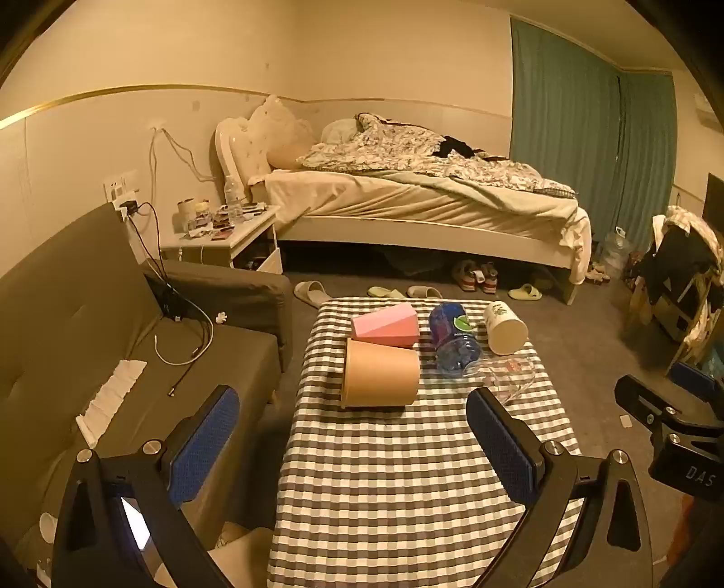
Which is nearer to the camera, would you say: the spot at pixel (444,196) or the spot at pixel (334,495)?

The spot at pixel (334,495).

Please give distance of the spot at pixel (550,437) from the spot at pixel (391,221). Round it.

About 1.21 m.

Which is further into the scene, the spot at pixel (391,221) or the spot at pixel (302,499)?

The spot at pixel (391,221).

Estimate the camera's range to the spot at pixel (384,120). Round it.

About 1.67 m.

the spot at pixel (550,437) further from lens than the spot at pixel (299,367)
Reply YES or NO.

NO.

